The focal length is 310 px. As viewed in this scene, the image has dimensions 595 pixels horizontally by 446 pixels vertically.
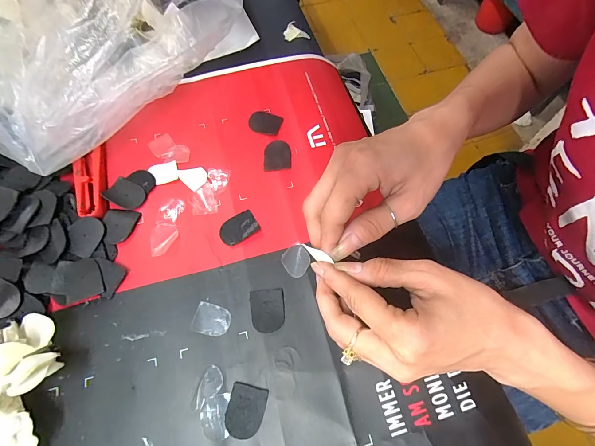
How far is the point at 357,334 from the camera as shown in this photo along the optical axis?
19.1 cm

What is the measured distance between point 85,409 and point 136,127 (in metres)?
0.255

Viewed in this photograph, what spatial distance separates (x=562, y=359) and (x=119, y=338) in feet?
1.011

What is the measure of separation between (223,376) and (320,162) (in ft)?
0.683

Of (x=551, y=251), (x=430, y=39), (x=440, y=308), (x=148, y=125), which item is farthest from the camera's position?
(x=430, y=39)

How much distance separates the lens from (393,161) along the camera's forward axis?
19.1cm

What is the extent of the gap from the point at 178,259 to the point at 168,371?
8.9 cm

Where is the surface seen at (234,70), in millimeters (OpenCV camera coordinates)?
(-71, -173, 360)

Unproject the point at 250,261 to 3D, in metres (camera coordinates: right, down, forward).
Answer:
(-0.041, 0.034, 0.277)

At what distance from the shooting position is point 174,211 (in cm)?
29.6

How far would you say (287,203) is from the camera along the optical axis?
296 millimetres

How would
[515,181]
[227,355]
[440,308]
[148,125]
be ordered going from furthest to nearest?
[515,181]
[148,125]
[227,355]
[440,308]

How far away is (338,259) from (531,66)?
0.278m

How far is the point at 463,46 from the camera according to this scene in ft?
4.649

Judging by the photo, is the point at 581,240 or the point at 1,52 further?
the point at 1,52

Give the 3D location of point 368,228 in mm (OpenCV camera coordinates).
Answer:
(48, 4, 210)

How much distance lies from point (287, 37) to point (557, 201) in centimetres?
33.8

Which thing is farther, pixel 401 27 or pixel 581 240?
pixel 401 27

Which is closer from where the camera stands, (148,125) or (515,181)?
(148,125)

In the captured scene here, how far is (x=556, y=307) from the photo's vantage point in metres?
0.329

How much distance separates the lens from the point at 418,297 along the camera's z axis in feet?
0.633

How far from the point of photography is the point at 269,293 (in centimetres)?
26.4

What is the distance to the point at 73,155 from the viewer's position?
11.18 inches
